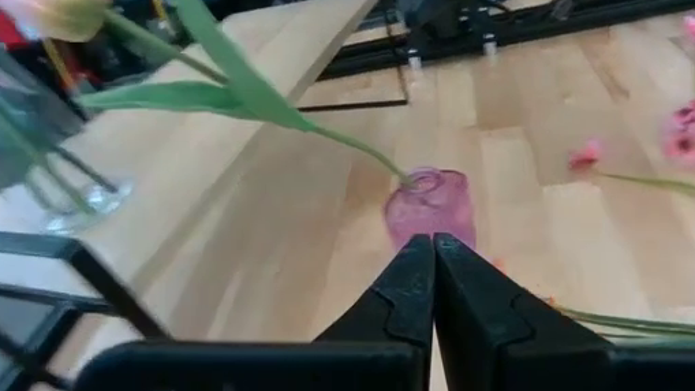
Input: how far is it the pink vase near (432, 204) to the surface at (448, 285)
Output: 22.3 cm
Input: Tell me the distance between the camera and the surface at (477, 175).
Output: 41.7 cm
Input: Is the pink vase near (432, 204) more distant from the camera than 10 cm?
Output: yes
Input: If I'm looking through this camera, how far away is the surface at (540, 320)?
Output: 6.4 cm
